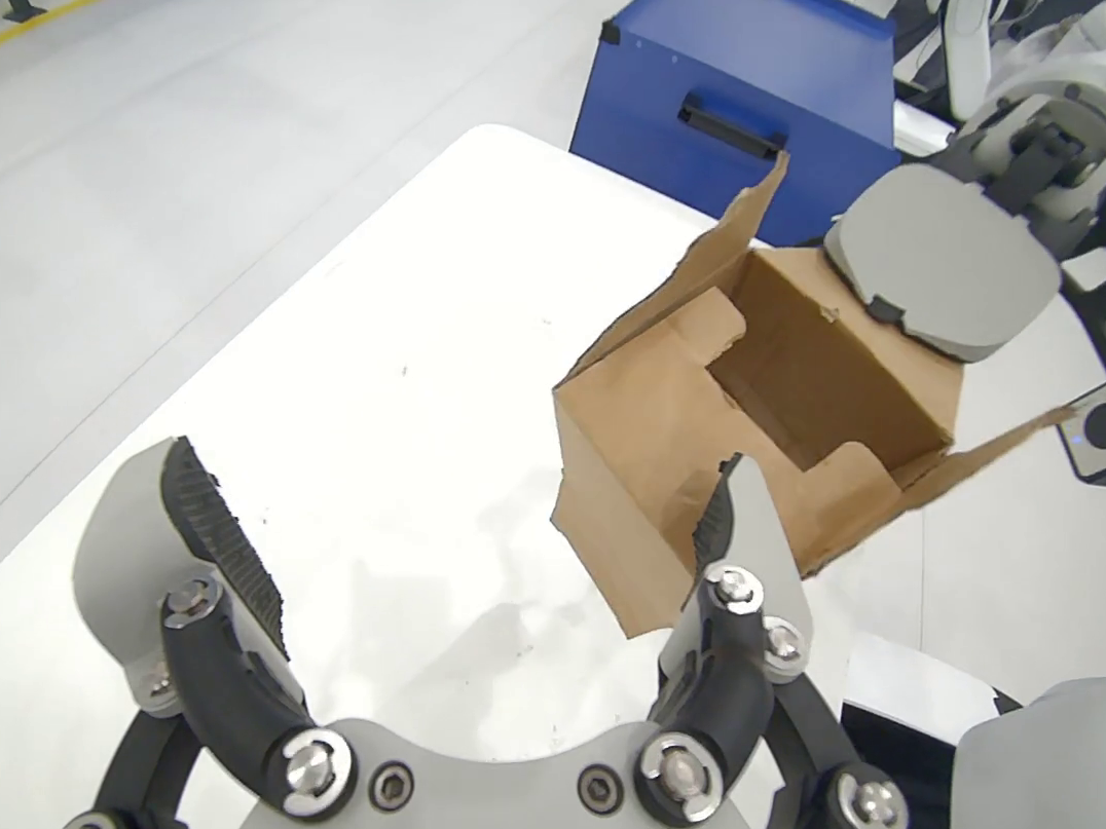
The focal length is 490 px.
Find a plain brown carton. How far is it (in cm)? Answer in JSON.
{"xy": [754, 352], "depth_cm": 16.8}
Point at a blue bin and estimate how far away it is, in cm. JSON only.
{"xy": [732, 62], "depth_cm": 63.5}
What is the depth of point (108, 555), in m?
0.08
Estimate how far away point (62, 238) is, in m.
1.34
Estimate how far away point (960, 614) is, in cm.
118.6
